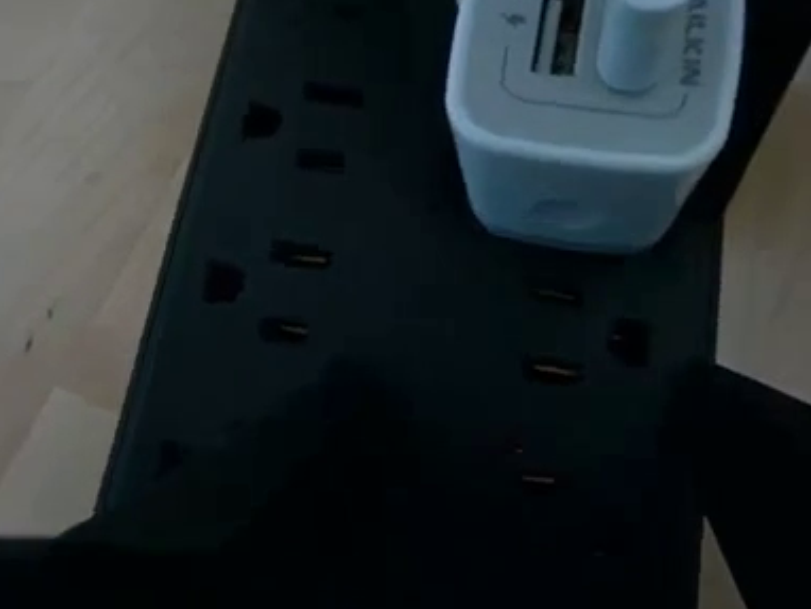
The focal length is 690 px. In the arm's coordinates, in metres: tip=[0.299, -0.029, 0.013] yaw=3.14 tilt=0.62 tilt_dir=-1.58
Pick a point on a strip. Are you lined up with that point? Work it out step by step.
Strip: at (391, 302)
Going straight down, the gripper lands at: (522, 385)
Offset right in the picture ≈ -0.020 m
Offset up in the picture ≈ 0.012 m
Picture right, in the arm's axes = (cos(yaw), sin(yaw)) = (cos(3.14), sin(3.14)) = (-1.000, 0.002)
Picture up, in the arm's axes = (-sin(yaw), cos(yaw)) = (-0.002, -1.000)
Move = offset right × picture right + offset up × picture up = -0.020 × (-1.000, 0.002) + 0.012 × (-0.002, -1.000) = (0.020, -0.012) m
Goal = tip + move = (0.299, -0.029) + (0.020, -0.012) = (0.319, -0.041) m
Distance to move = √(0.020² + (-0.012)²) = 0.023 m
Lined up (within 0.02 m)? 0.023 ≥ 0.02, so no
